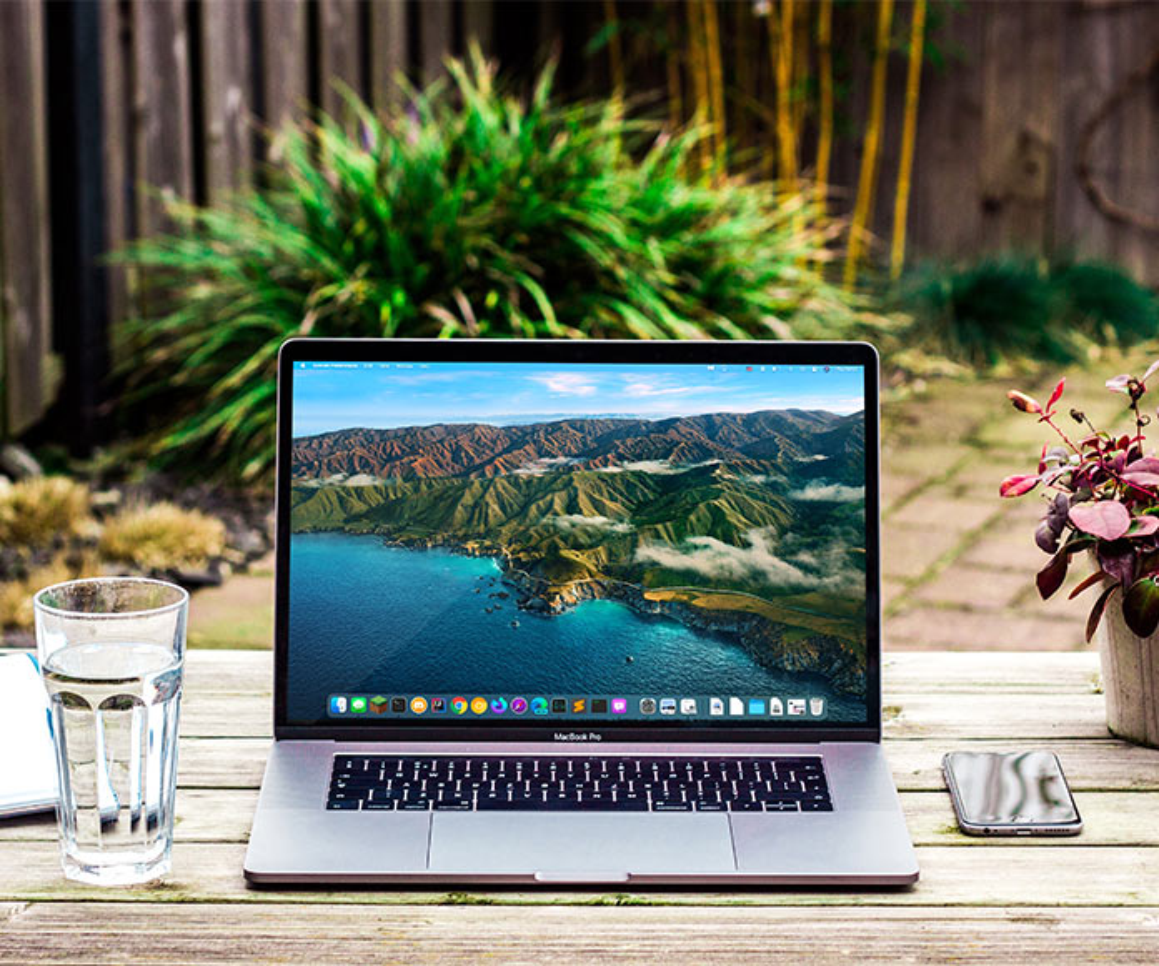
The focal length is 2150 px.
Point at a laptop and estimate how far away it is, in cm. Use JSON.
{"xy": [580, 615], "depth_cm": 125.9}
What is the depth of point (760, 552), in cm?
126.5
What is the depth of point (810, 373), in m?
1.281
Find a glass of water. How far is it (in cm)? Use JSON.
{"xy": [114, 720], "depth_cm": 113.8}
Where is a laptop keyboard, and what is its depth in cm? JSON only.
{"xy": [577, 785], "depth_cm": 121.6}
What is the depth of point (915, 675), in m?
1.423
